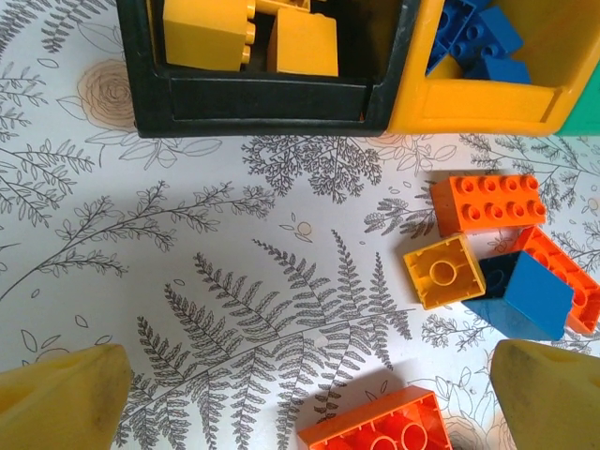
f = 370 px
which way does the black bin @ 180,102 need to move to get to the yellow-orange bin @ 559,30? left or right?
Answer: right
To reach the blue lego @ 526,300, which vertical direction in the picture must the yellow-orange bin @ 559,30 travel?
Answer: down
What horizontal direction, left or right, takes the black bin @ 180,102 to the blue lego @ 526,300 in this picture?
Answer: right
